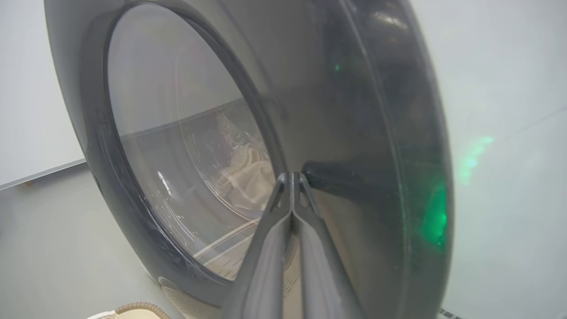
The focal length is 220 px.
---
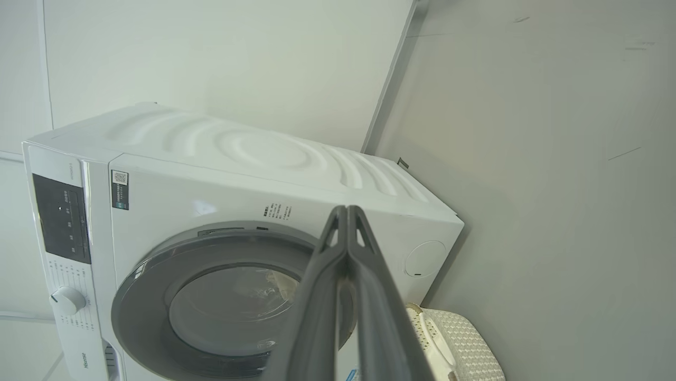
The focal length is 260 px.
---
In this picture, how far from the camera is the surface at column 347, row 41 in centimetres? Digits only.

93

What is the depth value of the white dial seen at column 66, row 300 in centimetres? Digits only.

49

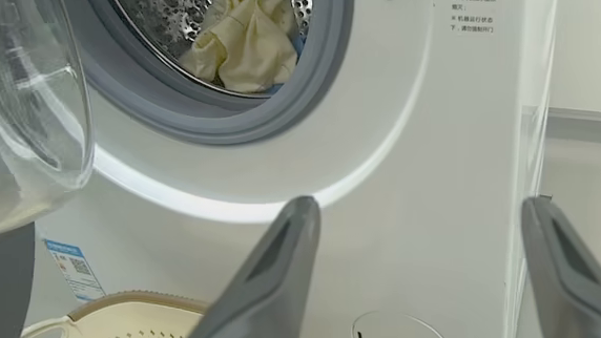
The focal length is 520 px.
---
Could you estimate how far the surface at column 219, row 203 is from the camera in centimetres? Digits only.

55

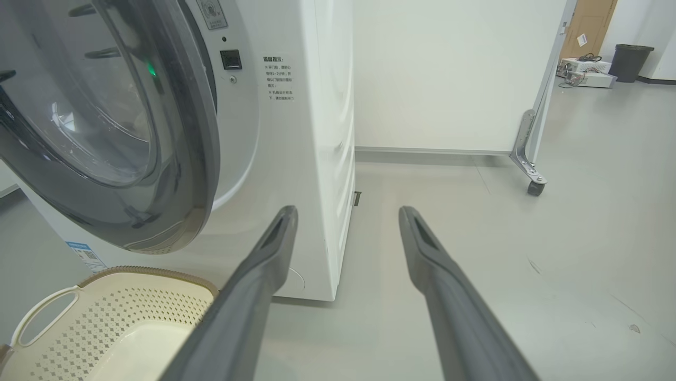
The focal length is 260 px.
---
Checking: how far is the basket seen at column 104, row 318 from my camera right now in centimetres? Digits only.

47

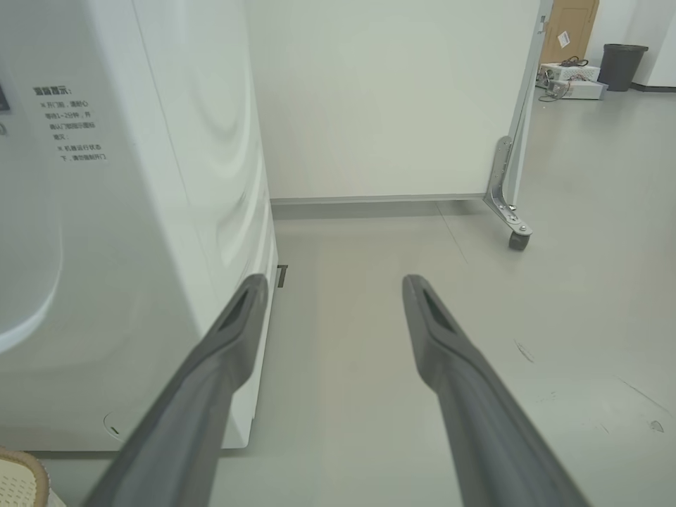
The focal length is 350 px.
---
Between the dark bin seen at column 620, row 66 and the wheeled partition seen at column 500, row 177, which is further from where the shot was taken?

dark bin

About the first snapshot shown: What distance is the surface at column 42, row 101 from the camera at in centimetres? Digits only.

69

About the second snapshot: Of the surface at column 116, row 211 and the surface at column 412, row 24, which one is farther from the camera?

surface at column 412, row 24

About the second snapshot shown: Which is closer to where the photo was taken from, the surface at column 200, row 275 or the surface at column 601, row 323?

surface at column 601, row 323

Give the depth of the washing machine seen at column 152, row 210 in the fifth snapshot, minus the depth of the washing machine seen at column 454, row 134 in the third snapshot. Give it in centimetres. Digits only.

-13

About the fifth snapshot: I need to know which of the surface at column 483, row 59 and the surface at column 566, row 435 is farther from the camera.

surface at column 483, row 59

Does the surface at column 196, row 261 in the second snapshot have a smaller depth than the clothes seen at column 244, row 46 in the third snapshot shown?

yes

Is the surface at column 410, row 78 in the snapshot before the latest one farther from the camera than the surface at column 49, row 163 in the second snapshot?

yes

